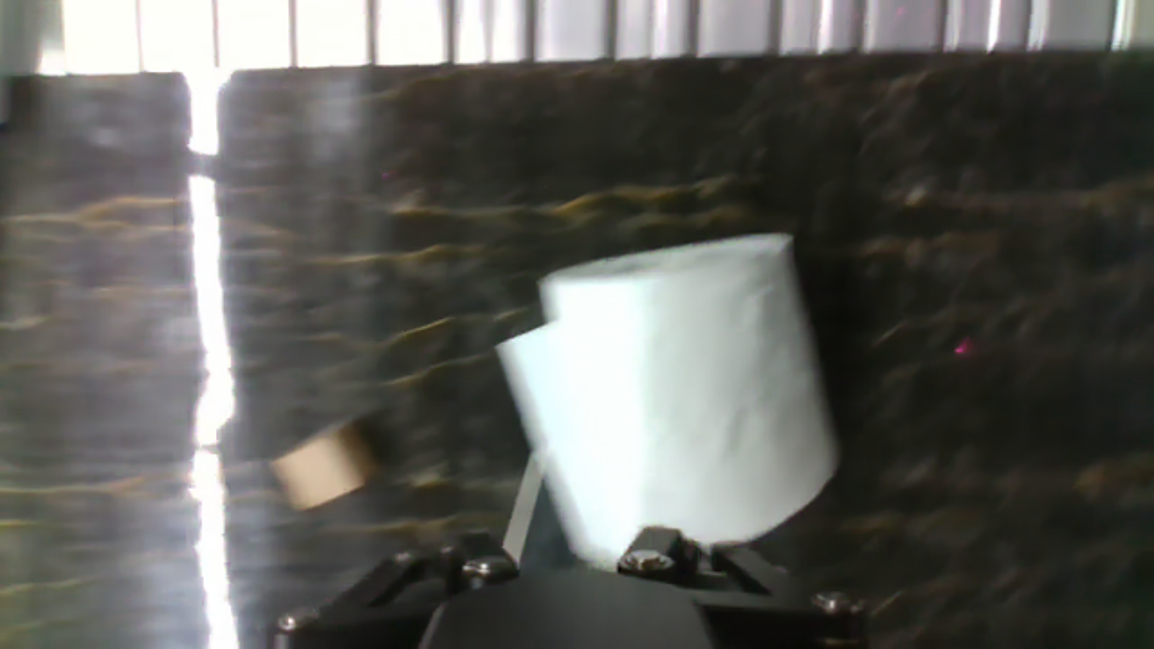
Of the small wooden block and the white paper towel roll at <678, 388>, the white paper towel roll is taller.
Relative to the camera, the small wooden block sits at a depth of 16.3in.
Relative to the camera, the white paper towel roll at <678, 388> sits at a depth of 13.5in.
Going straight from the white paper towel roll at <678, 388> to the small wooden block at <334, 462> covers 7.3in.
